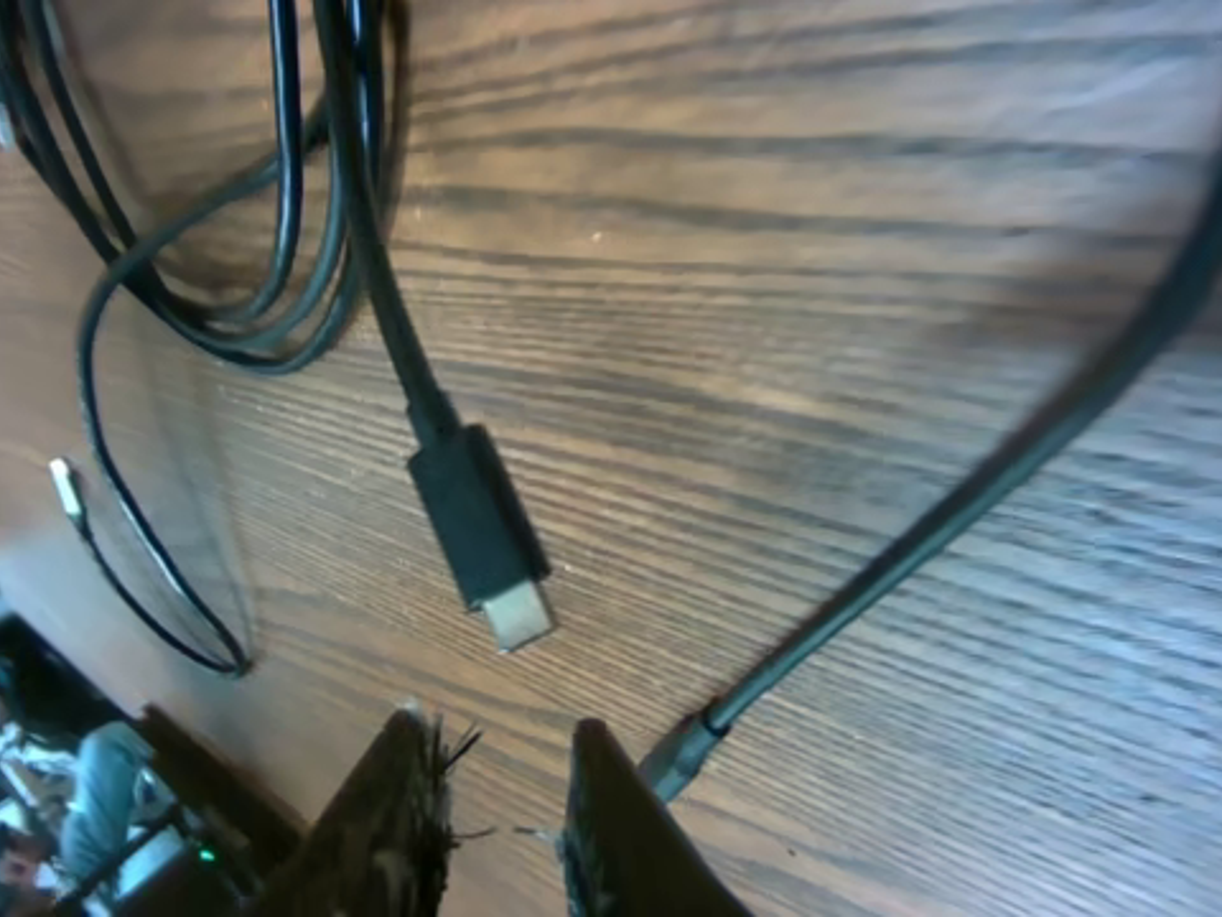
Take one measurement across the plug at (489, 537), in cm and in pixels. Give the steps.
True size ~ 1.1 cm
Edges: (447, 555), (529, 521)
Apparent size = sqrt((529 - 447)**2 + (555 - 521)**2) = 89 px
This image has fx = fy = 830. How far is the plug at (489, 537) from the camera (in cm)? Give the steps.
Depth = focal length * true size / apparent size = 830 * 1.1 / 89 = 10.3 cm
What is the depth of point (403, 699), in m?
0.260
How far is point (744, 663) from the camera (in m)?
0.148
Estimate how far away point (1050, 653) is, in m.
0.108
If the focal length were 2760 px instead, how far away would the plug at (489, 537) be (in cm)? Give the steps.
Depth = focal length * true size / apparent size = 2760 * 1.1 / 89 = 34.1 cm
